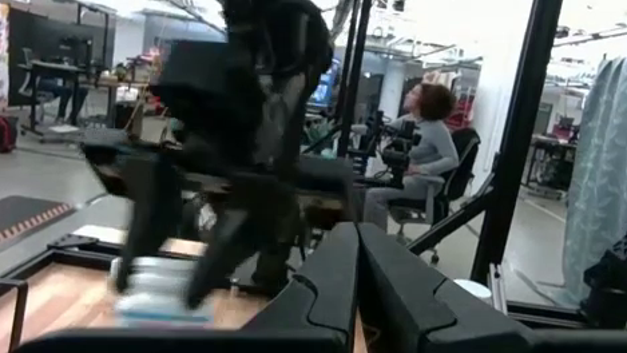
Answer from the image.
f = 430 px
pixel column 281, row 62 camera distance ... 0.289 m.
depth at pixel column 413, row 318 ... 0.063 m.
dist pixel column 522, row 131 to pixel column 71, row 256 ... 0.768 m.
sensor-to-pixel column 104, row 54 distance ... 4.971 m.
